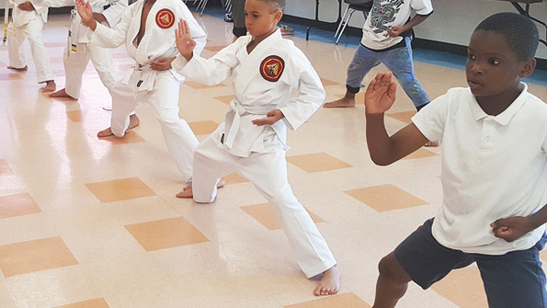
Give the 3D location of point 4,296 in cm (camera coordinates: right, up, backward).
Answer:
(-94, -50, -261)

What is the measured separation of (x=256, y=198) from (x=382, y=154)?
5.72ft

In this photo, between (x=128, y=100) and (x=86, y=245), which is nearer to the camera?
(x=86, y=245)

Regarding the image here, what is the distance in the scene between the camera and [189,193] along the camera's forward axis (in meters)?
3.64

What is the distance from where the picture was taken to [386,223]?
11.3 ft

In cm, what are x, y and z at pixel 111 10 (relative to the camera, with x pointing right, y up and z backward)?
(-112, 99, -518)

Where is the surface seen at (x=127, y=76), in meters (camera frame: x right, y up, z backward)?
(-0.82, 0.43, -4.22)

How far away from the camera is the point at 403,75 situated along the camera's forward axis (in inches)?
196

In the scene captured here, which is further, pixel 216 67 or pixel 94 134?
pixel 94 134

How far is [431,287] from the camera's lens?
9.35 feet

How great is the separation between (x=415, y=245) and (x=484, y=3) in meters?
6.00

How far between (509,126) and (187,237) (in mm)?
1659

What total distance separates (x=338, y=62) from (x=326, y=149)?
3.10 metres

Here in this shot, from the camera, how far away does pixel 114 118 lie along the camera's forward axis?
4472 mm

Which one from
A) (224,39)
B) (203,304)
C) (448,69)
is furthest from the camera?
(224,39)

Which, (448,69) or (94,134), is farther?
(448,69)

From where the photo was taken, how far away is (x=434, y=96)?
20.1ft

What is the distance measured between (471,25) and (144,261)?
5714 mm

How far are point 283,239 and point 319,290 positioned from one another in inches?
20.2

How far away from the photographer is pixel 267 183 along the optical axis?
2.87m

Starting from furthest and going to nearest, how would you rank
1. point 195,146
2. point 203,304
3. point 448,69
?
point 448,69 → point 195,146 → point 203,304

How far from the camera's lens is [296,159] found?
4358 mm

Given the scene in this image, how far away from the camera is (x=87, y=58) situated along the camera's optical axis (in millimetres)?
5305
